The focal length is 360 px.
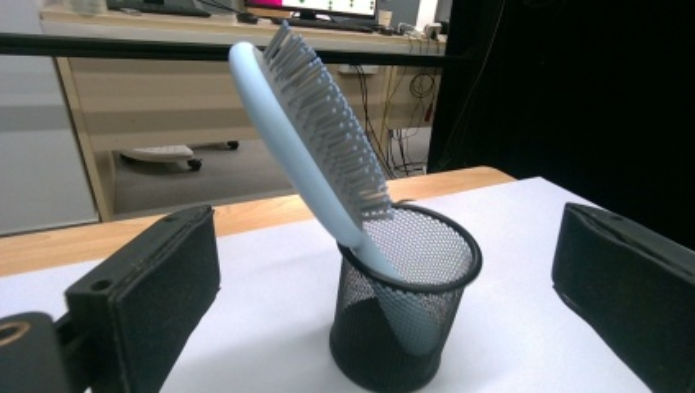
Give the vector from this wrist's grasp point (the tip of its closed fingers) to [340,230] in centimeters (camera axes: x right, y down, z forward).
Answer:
(-1.4, 0.9, 6.0)

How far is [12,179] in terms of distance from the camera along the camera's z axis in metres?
1.08

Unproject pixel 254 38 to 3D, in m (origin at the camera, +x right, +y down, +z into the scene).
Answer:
(-0.318, -0.538, 1.204)

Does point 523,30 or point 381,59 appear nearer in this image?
point 381,59

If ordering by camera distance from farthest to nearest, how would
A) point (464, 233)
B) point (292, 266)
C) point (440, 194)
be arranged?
point (440, 194), point (292, 266), point (464, 233)

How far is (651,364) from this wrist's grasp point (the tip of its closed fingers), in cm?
7.1

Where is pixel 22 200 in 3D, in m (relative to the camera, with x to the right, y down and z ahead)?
(-1.039, 0.013, 1.124)

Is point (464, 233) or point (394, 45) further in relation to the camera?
point (394, 45)

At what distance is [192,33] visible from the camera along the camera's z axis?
110.0 cm

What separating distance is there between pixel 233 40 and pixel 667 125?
134.2 cm

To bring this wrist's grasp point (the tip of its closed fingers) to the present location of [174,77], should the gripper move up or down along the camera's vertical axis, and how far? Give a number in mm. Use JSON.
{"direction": "up", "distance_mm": 407}

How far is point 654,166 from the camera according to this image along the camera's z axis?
1062mm

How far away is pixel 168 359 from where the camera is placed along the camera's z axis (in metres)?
0.07

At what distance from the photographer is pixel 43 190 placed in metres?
1.14

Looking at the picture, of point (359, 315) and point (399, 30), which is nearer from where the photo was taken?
point (359, 315)

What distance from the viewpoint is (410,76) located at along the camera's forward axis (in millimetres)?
1602

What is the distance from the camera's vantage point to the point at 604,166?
3.923ft

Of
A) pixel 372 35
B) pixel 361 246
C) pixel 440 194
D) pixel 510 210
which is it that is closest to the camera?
pixel 361 246

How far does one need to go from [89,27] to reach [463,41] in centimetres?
119.7

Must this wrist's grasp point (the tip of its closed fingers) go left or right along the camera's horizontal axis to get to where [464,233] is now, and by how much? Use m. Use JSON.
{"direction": "right", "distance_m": 0.067}

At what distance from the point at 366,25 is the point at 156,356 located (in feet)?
5.75

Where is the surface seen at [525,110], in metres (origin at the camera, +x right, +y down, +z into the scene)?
(0.722, -0.351, 1.443)

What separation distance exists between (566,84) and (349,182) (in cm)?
140.8

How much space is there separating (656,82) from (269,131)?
1.31 metres

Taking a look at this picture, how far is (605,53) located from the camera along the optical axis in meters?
1.13

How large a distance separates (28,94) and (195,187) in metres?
0.73

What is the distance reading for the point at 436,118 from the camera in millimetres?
1474
